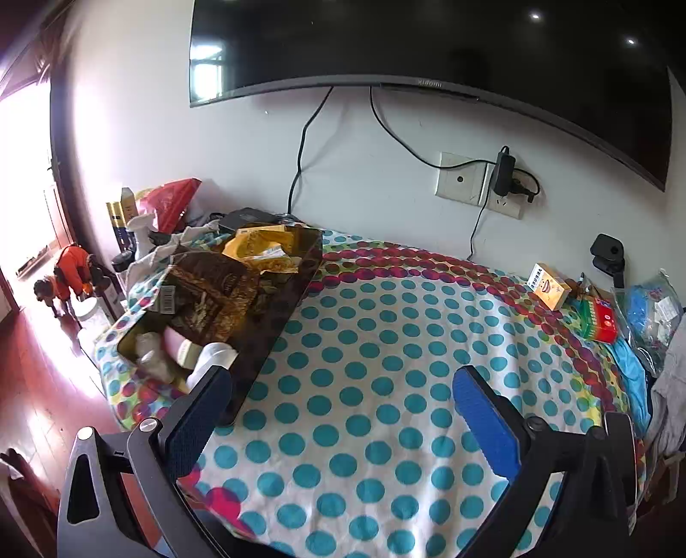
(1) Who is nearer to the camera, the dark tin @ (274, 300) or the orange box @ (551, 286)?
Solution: The dark tin, it seems.
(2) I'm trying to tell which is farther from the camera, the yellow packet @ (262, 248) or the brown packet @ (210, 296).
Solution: Looks like the yellow packet.
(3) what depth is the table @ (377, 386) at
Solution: It's about 10.6 inches away.
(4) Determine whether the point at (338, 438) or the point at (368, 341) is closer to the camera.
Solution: The point at (338, 438) is nearer the lens.
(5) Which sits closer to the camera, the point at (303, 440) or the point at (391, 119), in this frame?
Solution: The point at (303, 440), it seems.
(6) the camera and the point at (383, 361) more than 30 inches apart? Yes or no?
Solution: No.
